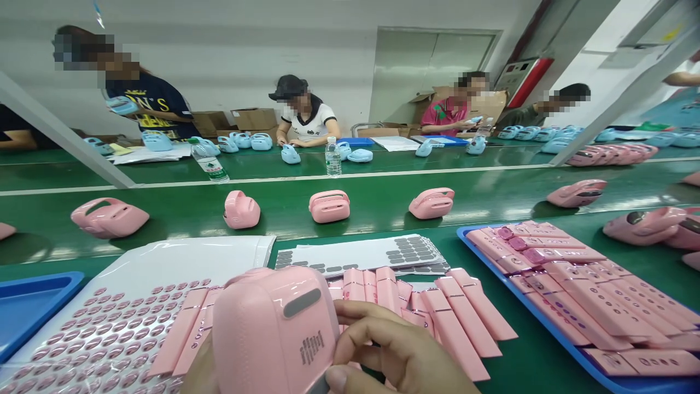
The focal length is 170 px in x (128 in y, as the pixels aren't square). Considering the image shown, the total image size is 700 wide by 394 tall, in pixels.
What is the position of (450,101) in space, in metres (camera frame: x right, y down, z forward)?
(0.738, -0.905, 1.171)

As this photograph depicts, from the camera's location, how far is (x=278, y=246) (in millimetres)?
422

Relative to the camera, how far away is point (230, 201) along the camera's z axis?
41.7 cm

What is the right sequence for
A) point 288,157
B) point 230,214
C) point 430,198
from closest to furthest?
point 230,214, point 430,198, point 288,157

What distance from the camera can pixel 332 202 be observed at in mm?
461

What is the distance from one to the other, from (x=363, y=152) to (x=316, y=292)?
2.862 ft

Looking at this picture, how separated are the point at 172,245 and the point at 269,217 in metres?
0.225

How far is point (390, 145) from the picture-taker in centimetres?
118.9

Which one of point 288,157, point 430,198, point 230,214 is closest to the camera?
point 230,214

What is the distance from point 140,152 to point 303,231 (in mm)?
1263

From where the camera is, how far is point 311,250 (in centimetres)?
38.0

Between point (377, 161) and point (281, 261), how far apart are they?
814 millimetres

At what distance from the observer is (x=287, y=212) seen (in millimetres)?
554

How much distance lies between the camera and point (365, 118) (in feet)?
9.510

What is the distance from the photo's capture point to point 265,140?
3.558 ft

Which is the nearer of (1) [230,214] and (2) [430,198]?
(1) [230,214]

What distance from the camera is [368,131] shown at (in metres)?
1.847

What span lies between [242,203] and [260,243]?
0.151 m

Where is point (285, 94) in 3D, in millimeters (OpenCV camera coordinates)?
(-346, -835, 1011)

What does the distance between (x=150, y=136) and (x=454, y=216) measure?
1.750 m

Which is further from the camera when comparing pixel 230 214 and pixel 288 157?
pixel 288 157

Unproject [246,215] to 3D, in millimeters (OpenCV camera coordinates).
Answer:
(-254, 52, 440)
